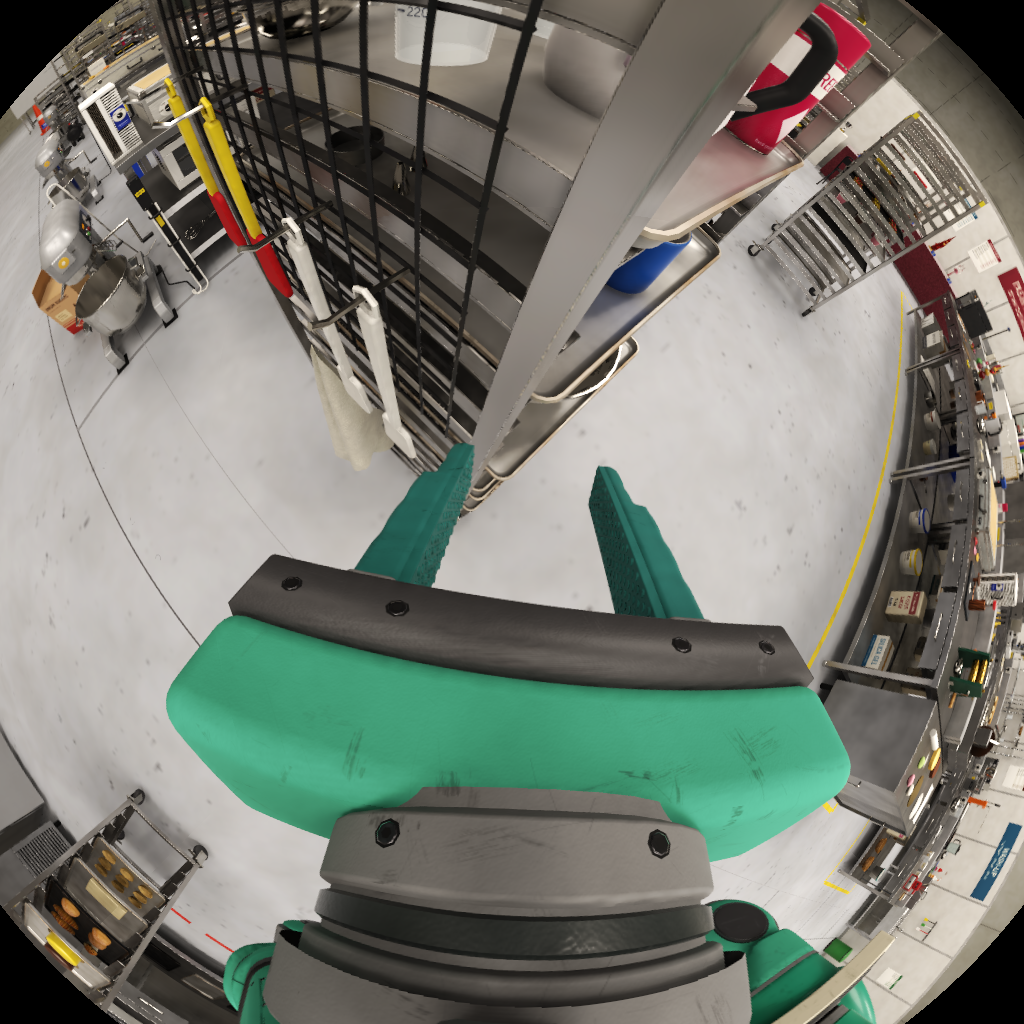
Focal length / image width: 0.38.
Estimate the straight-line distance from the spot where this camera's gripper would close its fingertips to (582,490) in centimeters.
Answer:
136.2

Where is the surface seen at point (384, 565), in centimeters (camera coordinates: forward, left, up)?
(9.9, 3.4, -1.4)

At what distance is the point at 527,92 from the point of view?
0.16 meters

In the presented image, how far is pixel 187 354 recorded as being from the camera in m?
1.25

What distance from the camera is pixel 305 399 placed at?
1.35m

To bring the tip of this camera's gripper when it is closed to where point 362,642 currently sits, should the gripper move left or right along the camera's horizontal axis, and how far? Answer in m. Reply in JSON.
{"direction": "left", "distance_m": 0.038}

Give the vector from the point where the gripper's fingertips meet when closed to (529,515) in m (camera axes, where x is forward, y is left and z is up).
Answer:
(1.279, -0.056, -0.033)

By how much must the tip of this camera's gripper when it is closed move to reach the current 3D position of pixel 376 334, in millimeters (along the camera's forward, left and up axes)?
(14, 98, 94)

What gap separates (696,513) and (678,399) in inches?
21.63

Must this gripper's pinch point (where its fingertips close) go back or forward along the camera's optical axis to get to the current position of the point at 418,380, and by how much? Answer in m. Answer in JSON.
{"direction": "forward", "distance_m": 0.151}

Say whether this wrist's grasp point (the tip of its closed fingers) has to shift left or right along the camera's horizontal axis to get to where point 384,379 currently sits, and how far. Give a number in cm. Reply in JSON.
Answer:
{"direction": "left", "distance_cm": 11.4}

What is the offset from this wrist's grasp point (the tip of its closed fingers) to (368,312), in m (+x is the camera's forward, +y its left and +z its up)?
(-0.004, 0.098, 0.101)

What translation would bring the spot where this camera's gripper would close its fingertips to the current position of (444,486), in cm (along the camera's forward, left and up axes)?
(-5.8, 3.7, -1.0)

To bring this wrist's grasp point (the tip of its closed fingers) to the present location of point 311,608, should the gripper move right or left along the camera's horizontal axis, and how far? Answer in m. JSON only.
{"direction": "left", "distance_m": 0.050}

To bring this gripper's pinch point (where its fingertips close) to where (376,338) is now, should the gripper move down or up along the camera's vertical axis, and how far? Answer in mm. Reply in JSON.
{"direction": "up", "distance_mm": 93}

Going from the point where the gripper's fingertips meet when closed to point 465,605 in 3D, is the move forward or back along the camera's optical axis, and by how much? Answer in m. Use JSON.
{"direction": "back", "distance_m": 0.131}

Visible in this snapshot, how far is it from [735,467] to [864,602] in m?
1.66

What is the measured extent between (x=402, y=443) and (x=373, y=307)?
11.04 inches

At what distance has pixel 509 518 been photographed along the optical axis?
1469 millimetres

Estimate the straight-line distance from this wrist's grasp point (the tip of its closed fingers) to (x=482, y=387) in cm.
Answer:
26.4
